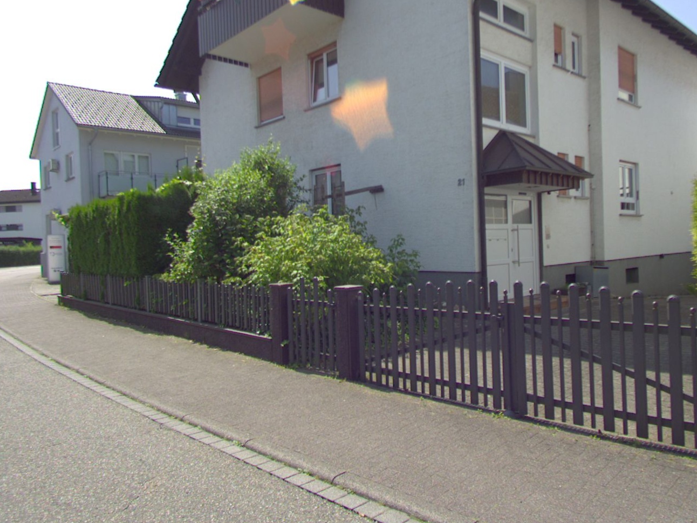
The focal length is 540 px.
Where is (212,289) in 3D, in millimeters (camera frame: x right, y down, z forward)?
(-2062, 404, 8231)

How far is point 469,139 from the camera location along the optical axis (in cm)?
939

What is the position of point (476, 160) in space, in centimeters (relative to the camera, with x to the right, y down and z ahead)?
(227, -174, 946)

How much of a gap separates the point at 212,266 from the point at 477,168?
15.9 feet

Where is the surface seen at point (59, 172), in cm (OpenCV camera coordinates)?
(-1532, -456, 2874)

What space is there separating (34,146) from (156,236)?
2669 centimetres

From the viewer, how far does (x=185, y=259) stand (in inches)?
352

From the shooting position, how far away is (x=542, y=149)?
1039 cm

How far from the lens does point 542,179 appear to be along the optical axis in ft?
31.0

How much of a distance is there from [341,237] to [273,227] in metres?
1.43

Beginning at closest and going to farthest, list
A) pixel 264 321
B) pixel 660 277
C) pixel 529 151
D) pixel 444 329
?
pixel 264 321, pixel 444 329, pixel 529 151, pixel 660 277

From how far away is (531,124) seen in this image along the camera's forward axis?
36.4ft

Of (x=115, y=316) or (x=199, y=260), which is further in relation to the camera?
(x=115, y=316)

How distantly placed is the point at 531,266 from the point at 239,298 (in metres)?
6.36

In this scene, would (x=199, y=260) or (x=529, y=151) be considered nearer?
(x=199, y=260)

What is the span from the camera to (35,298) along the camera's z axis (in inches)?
752

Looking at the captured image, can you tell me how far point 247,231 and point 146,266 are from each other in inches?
117

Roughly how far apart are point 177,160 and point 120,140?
3047 mm

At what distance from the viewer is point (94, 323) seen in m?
11.6

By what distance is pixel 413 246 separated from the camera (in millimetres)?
10506

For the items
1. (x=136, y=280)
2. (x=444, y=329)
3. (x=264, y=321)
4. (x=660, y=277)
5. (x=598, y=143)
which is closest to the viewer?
(x=264, y=321)

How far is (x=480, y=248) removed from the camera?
9.54 meters

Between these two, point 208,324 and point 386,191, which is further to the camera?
point 386,191
